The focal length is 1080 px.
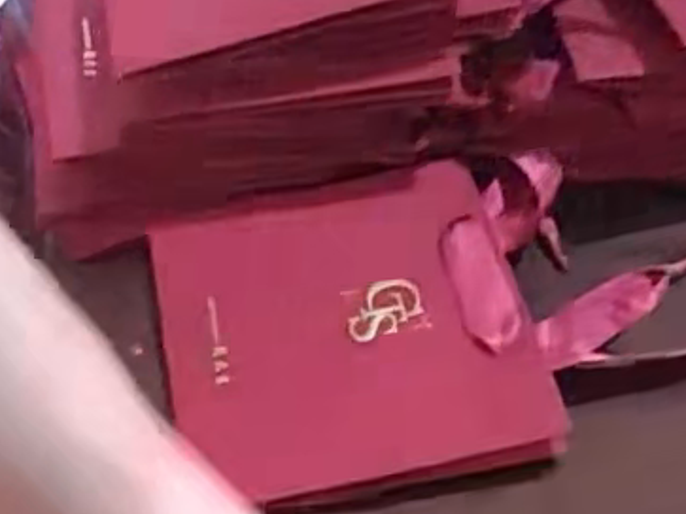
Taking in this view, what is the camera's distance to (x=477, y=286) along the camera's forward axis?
42.1 centimetres

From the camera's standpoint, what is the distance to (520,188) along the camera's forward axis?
46.0cm

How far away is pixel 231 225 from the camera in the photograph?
0.448m

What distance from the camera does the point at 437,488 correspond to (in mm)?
392

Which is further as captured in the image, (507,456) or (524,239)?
(524,239)

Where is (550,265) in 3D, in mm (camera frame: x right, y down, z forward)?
(88, 4, 463)

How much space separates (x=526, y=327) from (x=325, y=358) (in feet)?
0.252

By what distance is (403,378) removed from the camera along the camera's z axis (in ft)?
1.324

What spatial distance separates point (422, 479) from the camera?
38.3 centimetres

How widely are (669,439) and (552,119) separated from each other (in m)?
0.138

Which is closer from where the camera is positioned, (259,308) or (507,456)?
(507,456)

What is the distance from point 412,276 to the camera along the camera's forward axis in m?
0.427

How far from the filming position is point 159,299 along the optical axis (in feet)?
1.434

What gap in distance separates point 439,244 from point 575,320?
0.200ft

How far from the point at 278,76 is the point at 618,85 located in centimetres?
13.5

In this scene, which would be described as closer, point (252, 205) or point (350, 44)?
point (350, 44)

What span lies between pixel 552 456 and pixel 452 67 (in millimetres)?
153

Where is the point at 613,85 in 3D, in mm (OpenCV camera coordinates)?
(107, -68, 436)

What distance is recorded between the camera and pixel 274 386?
411 millimetres

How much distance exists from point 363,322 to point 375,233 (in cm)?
4.3

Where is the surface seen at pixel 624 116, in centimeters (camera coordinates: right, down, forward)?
(11.6, -5.8, 45.2)
